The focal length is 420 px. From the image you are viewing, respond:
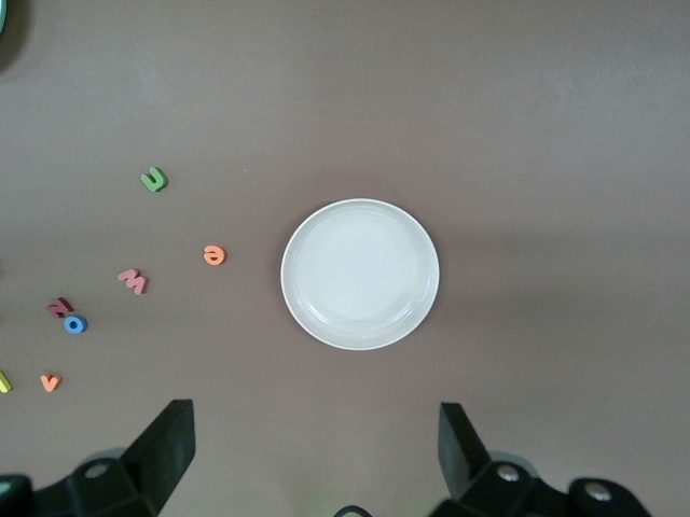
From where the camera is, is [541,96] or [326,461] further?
[326,461]

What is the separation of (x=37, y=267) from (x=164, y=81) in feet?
0.988

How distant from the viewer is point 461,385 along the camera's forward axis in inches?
23.13

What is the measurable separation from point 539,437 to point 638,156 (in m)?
0.409

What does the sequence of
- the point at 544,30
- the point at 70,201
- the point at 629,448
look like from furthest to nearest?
the point at 629,448
the point at 70,201
the point at 544,30

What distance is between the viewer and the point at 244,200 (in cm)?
52.4

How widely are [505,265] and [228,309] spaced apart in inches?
14.64

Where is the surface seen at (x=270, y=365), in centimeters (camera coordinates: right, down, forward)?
(-10.9, 14.8, 58.3)

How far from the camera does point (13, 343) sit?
1.888ft

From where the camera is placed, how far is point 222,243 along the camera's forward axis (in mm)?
538

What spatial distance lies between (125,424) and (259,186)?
1.341 feet

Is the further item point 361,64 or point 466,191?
point 466,191

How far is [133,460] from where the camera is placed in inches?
4.46

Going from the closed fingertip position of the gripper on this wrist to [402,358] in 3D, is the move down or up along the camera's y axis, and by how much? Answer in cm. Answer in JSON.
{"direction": "down", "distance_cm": 7.6}

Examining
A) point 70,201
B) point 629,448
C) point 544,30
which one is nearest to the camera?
point 544,30

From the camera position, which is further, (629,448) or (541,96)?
(629,448)

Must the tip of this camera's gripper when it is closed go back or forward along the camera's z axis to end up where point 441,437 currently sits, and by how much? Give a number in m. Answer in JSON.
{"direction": "back", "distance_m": 0.023}

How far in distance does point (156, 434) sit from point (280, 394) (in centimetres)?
49.3

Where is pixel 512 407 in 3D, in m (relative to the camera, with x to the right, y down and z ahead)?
(0.237, 0.212, 0.596)

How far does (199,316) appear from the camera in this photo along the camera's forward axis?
56.4 centimetres

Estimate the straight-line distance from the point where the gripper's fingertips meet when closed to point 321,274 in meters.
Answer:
0.382

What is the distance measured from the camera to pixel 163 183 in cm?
51.2

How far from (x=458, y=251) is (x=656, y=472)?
463 mm

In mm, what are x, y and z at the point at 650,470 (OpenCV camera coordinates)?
(452, 313, 617)

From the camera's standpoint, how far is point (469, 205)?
52.4 cm

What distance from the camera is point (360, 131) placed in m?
0.502

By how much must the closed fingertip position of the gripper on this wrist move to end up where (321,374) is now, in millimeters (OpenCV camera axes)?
(-26, 101, 422)
